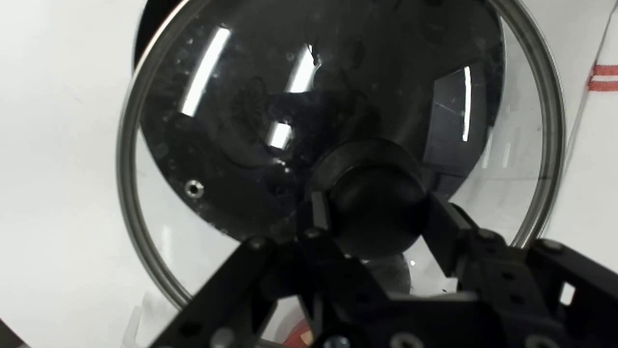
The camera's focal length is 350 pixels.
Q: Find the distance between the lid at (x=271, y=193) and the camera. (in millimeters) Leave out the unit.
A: 206
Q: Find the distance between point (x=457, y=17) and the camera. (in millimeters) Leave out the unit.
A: 191
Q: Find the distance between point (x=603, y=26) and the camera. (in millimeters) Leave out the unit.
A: 320
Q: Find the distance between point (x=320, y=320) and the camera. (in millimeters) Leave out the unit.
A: 108
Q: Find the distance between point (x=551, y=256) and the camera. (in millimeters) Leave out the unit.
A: 114
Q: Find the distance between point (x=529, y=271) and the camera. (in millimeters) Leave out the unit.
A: 100
